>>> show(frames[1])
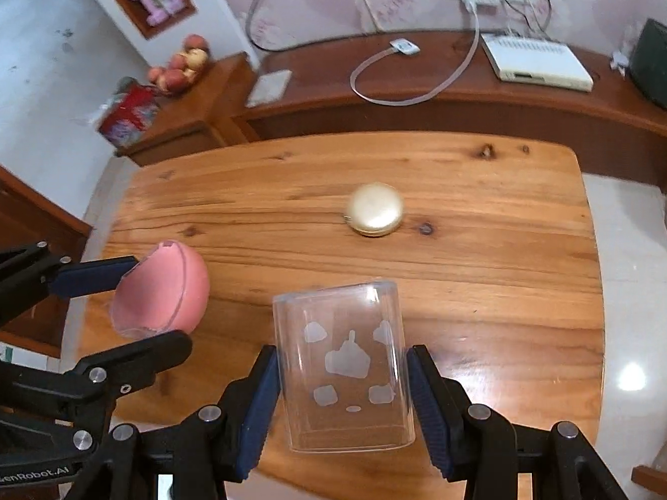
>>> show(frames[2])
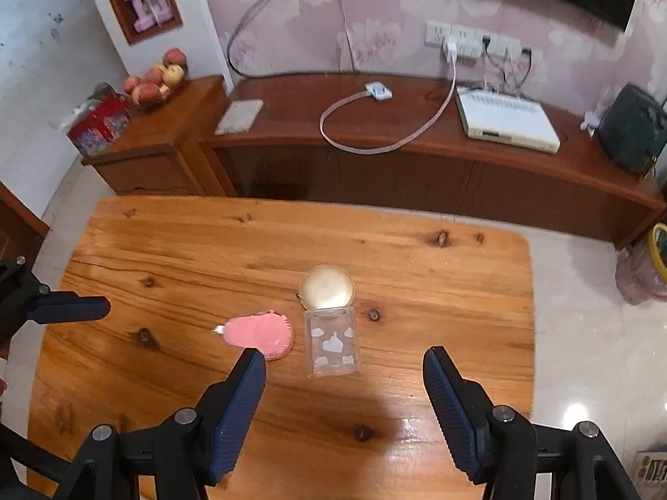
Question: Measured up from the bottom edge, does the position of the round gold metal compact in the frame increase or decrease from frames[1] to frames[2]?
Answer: decrease

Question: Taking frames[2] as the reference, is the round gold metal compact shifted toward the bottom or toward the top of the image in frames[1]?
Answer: toward the top

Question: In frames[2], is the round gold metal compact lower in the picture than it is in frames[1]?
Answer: yes

